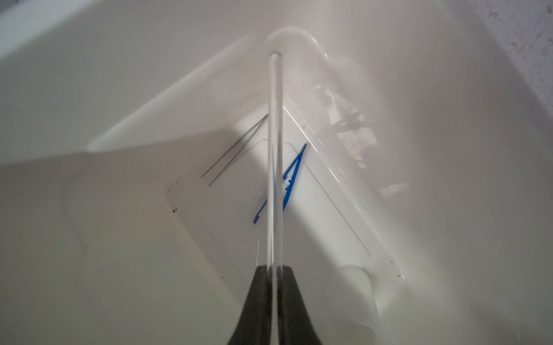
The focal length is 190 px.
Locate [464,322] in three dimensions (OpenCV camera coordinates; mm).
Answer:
(171, 130, 173)

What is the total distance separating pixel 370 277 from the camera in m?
0.242

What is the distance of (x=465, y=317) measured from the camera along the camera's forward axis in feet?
0.570

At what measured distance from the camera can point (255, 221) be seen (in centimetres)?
23.5

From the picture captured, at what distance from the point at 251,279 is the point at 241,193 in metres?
0.096

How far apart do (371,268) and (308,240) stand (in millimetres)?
86

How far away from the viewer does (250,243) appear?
0.764ft

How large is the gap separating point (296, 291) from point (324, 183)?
0.181 m

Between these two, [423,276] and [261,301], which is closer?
[261,301]

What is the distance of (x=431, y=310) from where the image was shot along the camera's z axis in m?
0.199

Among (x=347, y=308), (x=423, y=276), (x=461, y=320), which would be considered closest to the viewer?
(x=461, y=320)

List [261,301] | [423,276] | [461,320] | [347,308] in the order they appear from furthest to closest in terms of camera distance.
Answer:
1. [347,308]
2. [423,276]
3. [461,320]
4. [261,301]

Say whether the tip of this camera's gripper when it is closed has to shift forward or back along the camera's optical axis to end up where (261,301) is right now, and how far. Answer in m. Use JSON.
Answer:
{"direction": "back", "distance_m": 0.025}

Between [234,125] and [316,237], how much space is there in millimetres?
164

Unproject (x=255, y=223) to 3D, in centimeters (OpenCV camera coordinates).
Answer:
(-2.4, 6.4, 23.5)

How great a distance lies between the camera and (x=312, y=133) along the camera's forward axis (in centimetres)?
24.9

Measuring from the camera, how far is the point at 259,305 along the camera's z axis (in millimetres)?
68

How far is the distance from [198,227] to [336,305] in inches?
7.50

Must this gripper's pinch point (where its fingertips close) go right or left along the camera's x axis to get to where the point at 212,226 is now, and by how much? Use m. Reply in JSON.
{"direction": "left", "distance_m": 0.072}

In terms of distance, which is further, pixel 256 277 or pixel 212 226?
pixel 212 226

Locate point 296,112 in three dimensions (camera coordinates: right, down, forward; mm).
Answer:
(28, -67, 248)

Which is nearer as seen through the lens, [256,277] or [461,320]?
[256,277]

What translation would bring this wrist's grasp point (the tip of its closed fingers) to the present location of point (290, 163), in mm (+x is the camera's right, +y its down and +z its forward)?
(21, -55, 149)

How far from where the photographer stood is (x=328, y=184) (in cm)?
24.7

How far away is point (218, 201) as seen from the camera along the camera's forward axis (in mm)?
232

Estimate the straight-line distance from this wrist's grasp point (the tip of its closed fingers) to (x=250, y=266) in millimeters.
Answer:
152

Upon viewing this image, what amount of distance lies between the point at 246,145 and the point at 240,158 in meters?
0.017
